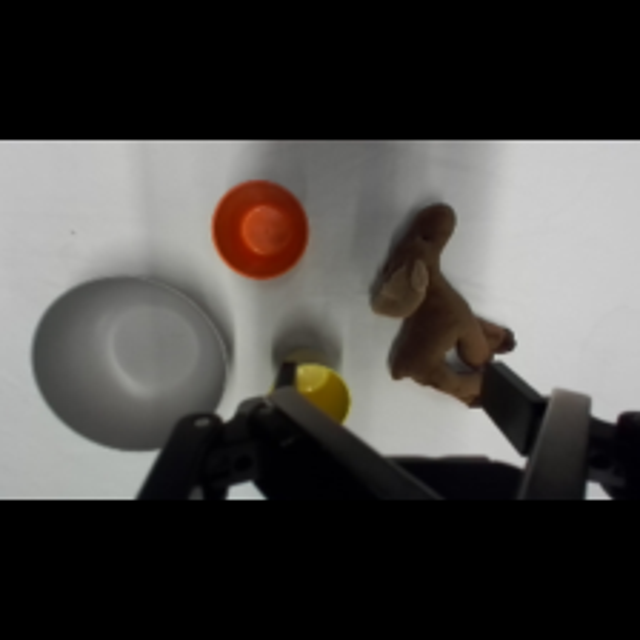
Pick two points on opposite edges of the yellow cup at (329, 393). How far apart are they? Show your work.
Real size ≈ 7.3 cm
Edge pixels: (300, 365), (347, 411)
Apparent size = √((347 − 300)² + (411 − 365)²) = 66 px
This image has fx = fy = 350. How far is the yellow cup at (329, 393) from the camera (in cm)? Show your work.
Distance from the camera = focal length × real size ÷ apparent size = 350 × 7.3 ÷ 66 = 38.7 cm
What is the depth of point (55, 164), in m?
0.331
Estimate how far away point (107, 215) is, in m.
0.345
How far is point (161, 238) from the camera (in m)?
0.355
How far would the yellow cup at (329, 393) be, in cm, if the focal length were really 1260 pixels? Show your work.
Distance from the camera = focal length × real size ÷ apparent size = 1260 × 7.3 ÷ 66 = 139.4 cm
